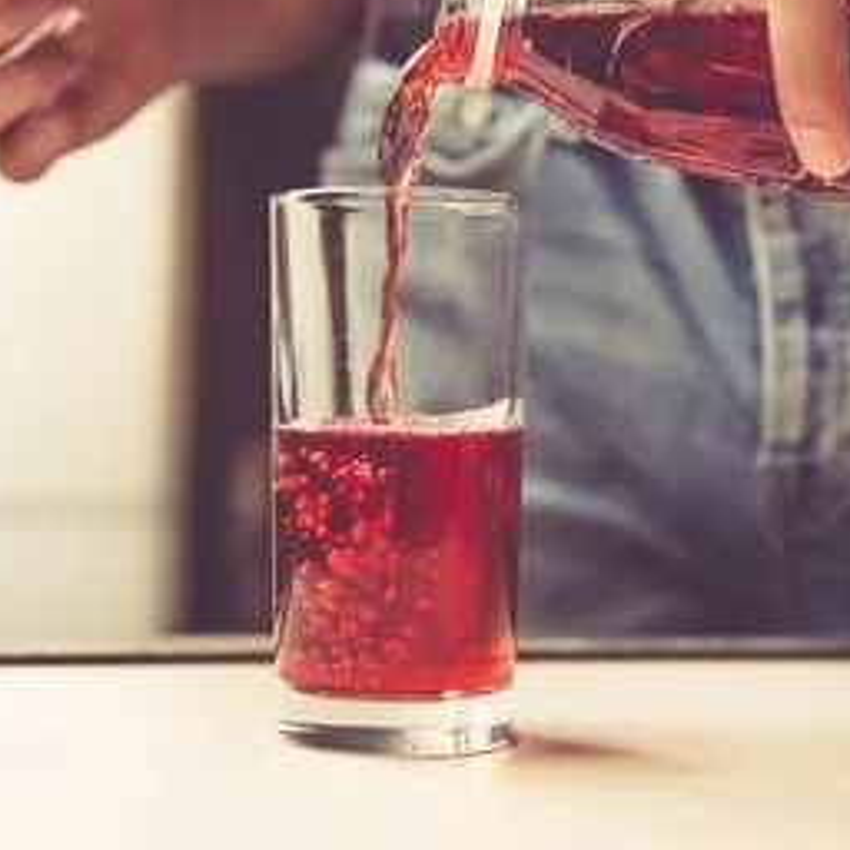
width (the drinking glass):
6.3 cm
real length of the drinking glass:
14.2 cm
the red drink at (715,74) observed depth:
89.3 cm
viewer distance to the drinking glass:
86.0 cm
